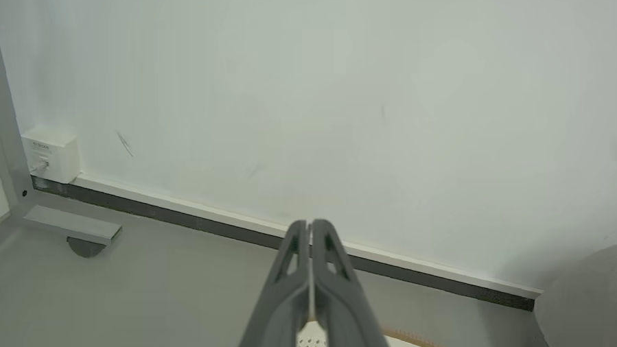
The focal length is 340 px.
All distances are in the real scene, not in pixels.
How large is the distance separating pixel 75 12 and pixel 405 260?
802 mm

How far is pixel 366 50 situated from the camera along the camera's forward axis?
1.862 ft

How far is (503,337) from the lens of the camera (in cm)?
73.2

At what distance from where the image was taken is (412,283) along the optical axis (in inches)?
31.54

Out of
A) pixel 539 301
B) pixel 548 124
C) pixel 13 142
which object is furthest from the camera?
pixel 539 301

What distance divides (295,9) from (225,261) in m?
0.505

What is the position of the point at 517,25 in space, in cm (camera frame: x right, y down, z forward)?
(32.2, -22.8, 53.5)

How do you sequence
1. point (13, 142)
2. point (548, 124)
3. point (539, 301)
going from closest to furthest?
1. point (13, 142)
2. point (548, 124)
3. point (539, 301)

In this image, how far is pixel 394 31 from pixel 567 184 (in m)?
0.459

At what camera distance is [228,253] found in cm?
73.6

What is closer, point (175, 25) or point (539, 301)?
point (175, 25)

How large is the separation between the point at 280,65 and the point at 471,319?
691mm

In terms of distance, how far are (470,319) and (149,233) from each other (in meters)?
0.755

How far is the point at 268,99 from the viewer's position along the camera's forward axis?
2.031 ft

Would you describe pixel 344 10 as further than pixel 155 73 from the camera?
No

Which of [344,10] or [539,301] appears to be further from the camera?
[539,301]

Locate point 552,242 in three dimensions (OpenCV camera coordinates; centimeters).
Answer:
(53.7, 15.2, 72.9)

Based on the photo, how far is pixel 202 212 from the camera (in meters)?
0.743

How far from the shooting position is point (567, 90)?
57.4cm

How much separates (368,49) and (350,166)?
0.217m

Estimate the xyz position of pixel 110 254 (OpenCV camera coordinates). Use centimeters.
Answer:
(-40.2, 16.3, 65.8)

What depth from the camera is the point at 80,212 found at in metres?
0.714

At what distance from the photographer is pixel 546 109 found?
592mm
